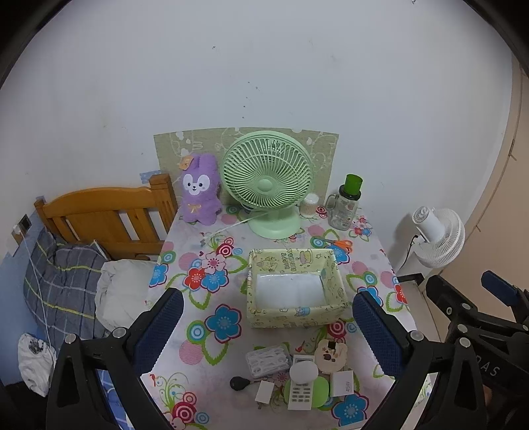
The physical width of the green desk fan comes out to 0.22 meters.
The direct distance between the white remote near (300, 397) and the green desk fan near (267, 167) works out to 0.46 meters.
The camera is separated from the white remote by 0.28 meters.
